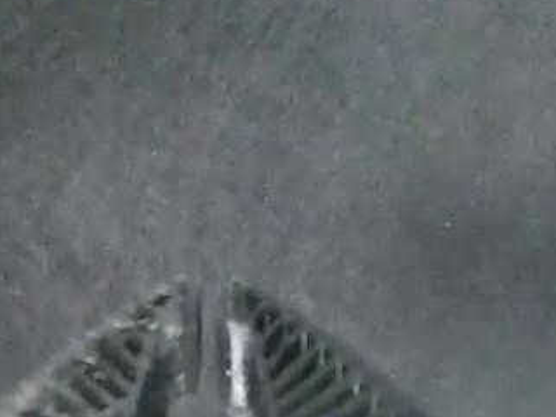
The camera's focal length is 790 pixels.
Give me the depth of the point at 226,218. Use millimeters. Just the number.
189
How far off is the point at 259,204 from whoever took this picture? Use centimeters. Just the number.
18.9
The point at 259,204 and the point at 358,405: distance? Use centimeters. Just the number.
9.2
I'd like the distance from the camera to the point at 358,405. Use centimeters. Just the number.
10.2
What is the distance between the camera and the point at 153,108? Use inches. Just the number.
7.2
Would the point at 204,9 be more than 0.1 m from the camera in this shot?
Yes.
